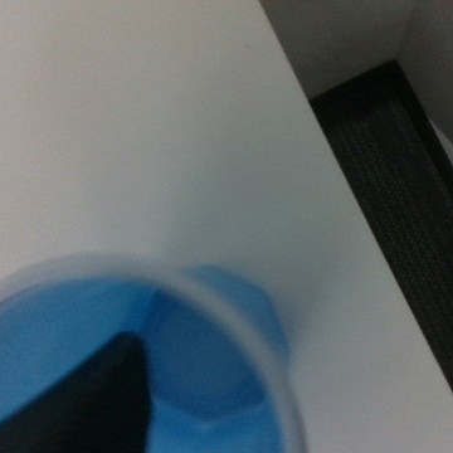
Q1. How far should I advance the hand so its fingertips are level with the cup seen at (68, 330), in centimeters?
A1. Approx. 6.0 centimeters

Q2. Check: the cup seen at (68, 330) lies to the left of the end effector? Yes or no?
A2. Yes

